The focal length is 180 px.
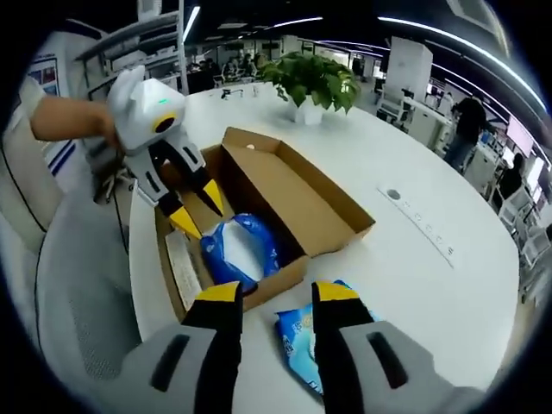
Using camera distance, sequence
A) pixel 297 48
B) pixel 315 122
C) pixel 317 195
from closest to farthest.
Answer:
pixel 317 195 → pixel 315 122 → pixel 297 48

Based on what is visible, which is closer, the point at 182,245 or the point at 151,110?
the point at 151,110

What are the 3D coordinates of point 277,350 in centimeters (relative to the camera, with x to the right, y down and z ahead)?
(0.1, 18.9, 17.8)

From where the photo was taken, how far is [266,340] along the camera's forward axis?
0.188 meters

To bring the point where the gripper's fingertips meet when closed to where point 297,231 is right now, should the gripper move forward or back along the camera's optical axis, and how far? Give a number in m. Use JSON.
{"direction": "forward", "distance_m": 0.086}

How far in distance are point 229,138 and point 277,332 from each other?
366 mm

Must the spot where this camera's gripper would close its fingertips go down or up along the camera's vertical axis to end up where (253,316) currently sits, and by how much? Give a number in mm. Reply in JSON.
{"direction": "down", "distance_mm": 99}

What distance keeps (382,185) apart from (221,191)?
15.60 inches

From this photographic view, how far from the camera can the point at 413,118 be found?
2.043 m

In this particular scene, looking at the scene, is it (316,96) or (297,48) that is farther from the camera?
(297,48)

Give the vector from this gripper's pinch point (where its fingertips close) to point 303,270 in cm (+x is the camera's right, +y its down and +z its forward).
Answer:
(2.1, 2.5, 7.9)

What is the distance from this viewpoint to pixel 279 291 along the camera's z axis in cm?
21.5

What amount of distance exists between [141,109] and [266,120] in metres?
0.645

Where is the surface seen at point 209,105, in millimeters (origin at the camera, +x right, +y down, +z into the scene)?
(-401, -585, 914)

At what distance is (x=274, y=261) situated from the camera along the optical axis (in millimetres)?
219

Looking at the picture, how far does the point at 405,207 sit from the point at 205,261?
17.49 inches

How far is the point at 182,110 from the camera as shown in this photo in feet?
0.459

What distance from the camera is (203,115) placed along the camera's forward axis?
2.546 ft

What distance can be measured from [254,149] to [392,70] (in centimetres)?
566.4

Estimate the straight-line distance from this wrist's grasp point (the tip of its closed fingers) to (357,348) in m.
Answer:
0.088

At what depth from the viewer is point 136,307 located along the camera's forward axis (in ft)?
0.630

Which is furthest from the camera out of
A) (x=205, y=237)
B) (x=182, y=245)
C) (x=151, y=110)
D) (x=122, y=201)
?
(x=122, y=201)

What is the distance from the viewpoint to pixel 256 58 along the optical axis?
4562mm

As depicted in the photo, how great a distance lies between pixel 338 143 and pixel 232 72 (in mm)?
5857

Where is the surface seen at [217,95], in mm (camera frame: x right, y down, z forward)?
(-438, -809, 1127)

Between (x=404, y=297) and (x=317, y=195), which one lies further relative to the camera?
(x=317, y=195)

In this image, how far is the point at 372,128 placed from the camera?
70.6 centimetres
